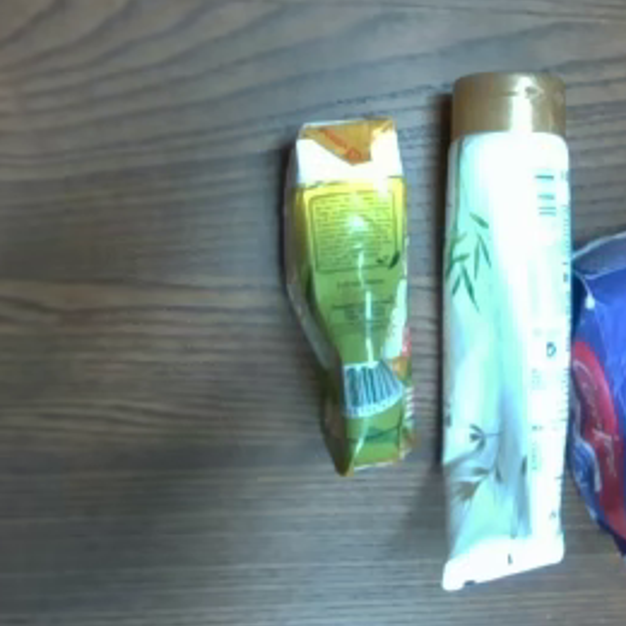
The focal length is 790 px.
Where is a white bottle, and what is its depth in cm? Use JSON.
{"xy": [509, 181], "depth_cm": 30.7}
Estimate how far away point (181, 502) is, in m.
0.33
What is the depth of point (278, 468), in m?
0.34
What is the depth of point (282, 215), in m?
0.34
